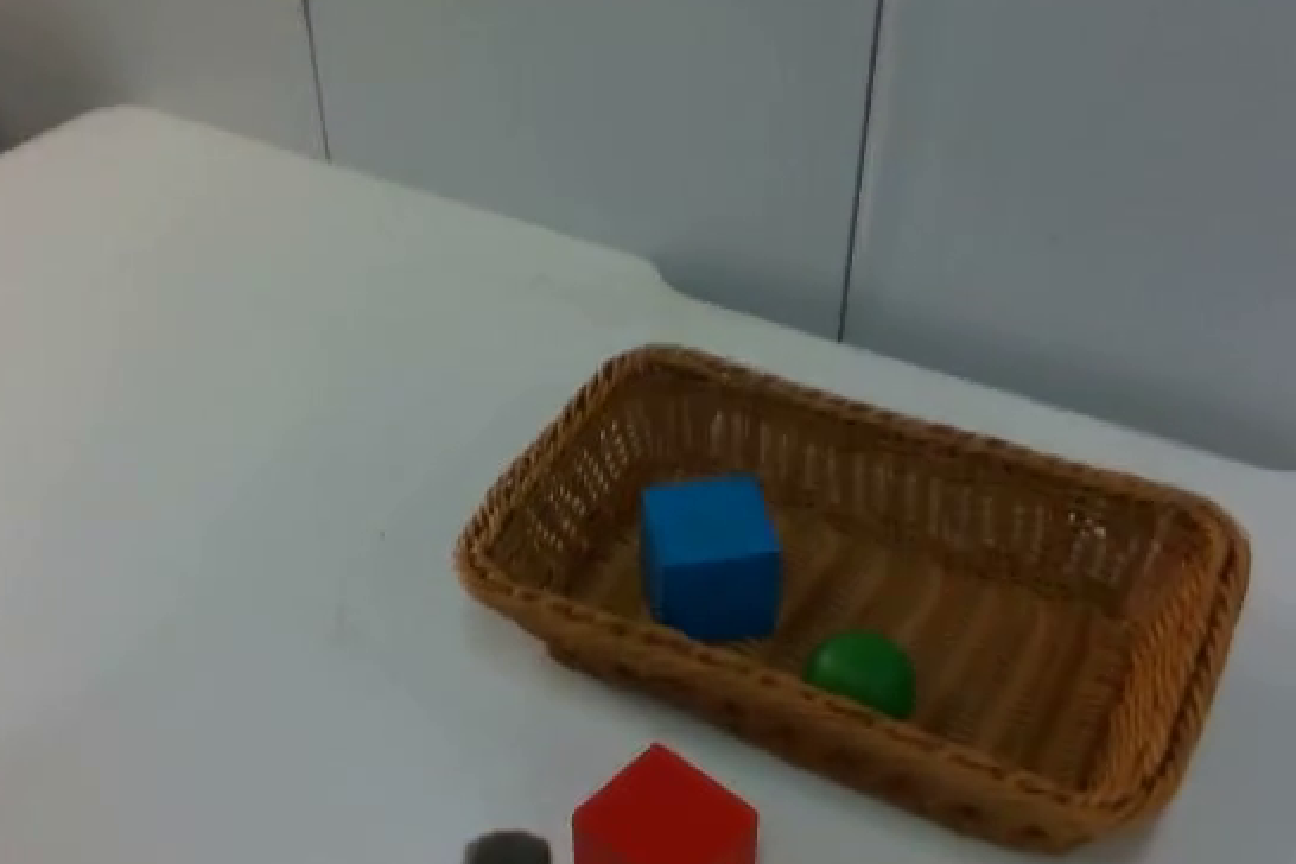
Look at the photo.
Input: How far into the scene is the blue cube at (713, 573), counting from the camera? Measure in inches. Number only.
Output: 23.4
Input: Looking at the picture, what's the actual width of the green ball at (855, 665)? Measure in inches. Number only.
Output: 1.5
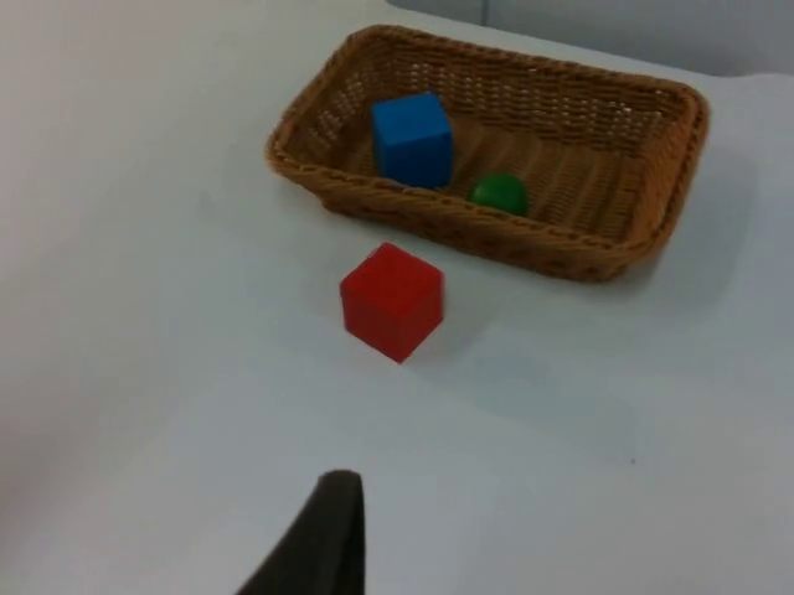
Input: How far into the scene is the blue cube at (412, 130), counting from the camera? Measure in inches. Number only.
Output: 21.3
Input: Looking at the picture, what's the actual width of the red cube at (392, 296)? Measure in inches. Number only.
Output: 2.7
